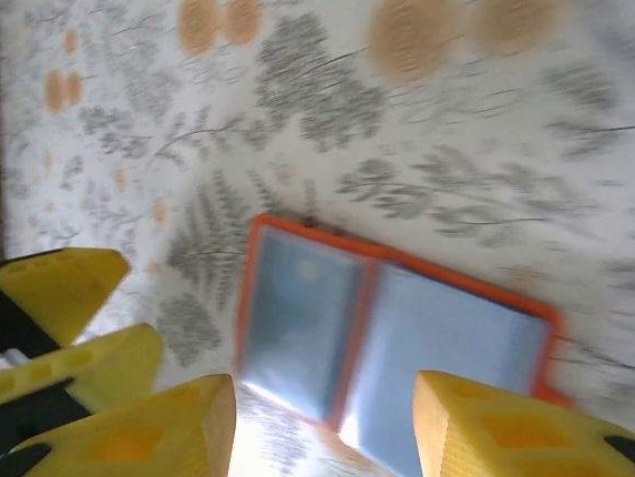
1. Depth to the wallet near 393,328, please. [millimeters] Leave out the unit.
192
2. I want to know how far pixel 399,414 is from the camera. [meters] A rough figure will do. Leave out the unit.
0.19
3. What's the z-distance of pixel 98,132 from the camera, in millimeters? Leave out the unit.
354
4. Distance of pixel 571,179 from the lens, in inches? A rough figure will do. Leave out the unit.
6
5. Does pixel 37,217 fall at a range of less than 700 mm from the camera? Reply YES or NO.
YES
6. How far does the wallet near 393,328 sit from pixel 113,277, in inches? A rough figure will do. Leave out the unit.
6
